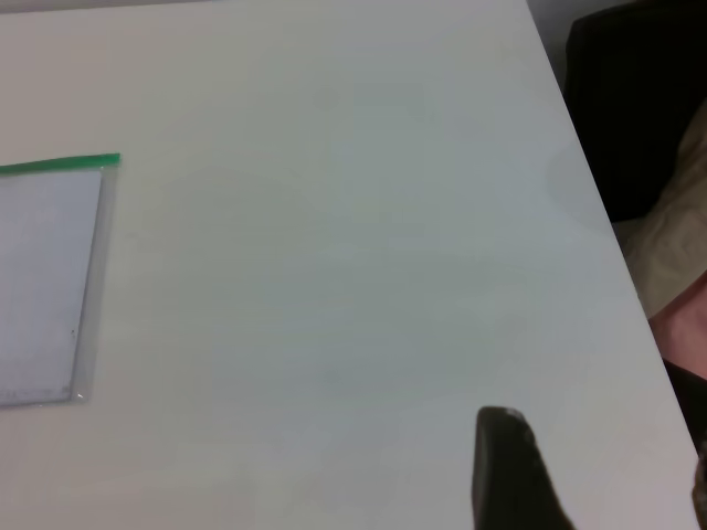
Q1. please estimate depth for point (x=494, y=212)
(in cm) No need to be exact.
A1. 59 centimeters

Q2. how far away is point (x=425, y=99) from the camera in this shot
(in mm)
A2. 662 millimeters

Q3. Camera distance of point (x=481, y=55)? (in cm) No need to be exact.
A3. 70 centimeters

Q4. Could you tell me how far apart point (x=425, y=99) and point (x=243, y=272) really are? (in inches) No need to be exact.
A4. 10 inches

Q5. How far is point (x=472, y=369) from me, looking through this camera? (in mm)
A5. 508 millimeters

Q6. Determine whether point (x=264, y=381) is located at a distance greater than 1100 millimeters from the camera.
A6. no

